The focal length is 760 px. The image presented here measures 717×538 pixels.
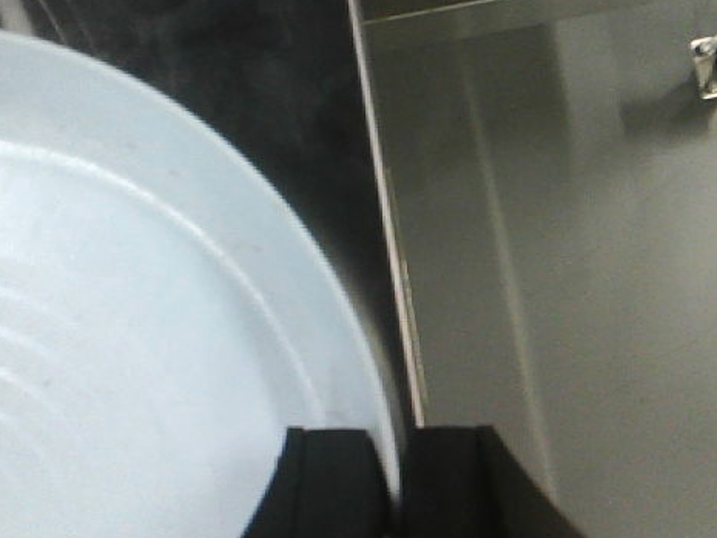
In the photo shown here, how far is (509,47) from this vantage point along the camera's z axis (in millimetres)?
1034

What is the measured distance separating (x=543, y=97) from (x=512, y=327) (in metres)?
0.310

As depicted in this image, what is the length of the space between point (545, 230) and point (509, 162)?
10.3 cm

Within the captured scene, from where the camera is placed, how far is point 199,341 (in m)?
0.150

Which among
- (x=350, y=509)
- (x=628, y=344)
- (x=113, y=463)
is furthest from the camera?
(x=628, y=344)

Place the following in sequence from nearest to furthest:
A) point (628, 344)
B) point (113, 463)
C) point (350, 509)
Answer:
point (350, 509), point (113, 463), point (628, 344)

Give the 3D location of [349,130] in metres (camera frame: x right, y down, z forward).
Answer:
(-0.002, -0.025, 0.139)

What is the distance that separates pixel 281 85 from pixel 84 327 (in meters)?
0.061

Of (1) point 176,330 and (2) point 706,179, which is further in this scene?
(2) point 706,179

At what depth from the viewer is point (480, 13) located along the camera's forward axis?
576 millimetres

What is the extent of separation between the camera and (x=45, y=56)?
14.9cm

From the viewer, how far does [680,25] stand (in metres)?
1.002

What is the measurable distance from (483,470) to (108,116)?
0.328ft

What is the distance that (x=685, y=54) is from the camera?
3.269 ft

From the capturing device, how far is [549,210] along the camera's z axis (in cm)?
99.7

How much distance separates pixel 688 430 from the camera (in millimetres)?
931

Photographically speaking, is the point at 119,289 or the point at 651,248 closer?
the point at 119,289

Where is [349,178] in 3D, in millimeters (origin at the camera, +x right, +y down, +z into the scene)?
(-2, -17, 141)

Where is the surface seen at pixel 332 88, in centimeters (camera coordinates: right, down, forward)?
(-0.5, -3.3, 14.1)

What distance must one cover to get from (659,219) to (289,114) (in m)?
0.926

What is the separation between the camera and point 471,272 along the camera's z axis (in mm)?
997

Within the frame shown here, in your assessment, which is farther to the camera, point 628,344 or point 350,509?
point 628,344

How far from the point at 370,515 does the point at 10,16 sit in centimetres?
13.9
